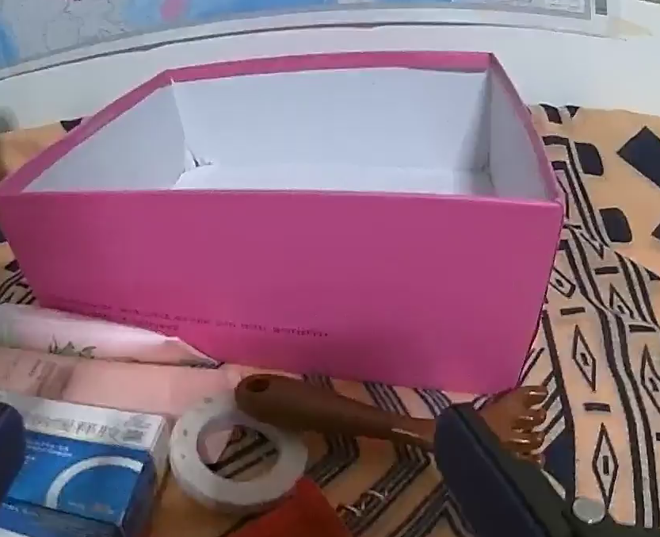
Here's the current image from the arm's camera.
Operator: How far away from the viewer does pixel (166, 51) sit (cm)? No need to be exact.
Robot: About 46 cm.
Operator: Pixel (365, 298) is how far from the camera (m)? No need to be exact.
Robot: About 0.21 m.
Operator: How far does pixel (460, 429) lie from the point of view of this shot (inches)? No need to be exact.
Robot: About 4 in.
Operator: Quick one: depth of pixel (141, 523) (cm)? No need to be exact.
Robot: About 16 cm.
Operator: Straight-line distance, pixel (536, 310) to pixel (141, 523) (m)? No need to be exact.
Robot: About 0.18 m.
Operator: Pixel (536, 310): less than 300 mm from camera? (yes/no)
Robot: Yes.
